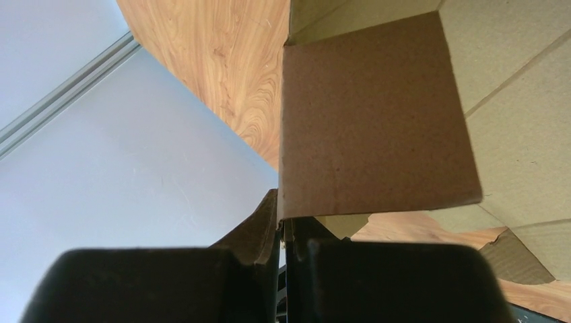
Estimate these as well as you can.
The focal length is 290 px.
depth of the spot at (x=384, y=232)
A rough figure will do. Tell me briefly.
Roughly 45 cm from the viewpoint.

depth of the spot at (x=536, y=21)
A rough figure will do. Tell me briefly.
Roughly 11 cm from the viewpoint.

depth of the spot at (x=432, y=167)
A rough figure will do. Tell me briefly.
Roughly 8 cm from the viewpoint.

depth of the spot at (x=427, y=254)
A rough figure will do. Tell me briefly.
Roughly 3 cm from the viewpoint.

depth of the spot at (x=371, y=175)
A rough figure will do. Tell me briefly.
Roughly 8 cm from the viewpoint.

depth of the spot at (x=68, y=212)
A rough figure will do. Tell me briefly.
Roughly 61 cm from the viewpoint.

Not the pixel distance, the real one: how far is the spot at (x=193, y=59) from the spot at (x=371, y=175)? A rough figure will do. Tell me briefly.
roughly 44 cm

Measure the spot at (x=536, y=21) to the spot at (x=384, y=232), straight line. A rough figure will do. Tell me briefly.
It comes to 38 cm.

